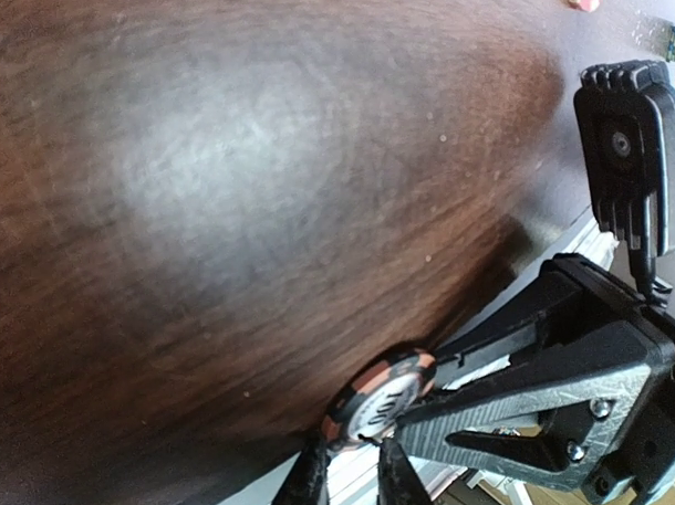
How far off is the spot at x=197, y=414 from whoever took this picture? Answer: Roughly 0.056m.
I'd like to know how much farther the spot at x=495, y=344 is than the spot at x=177, y=496 from where the camera is. Answer: Roughly 0.048m.
distance camera the spot at x=560, y=451 Answer: Roughly 0.098m.
Work out which of the spot at x=593, y=323 and the spot at x=536, y=391 is closer to the camera. Answer: The spot at x=536, y=391.
Estimate the true distance between the spot at x=197, y=414 and the spot at x=593, y=323. Answer: Roughly 0.125m.
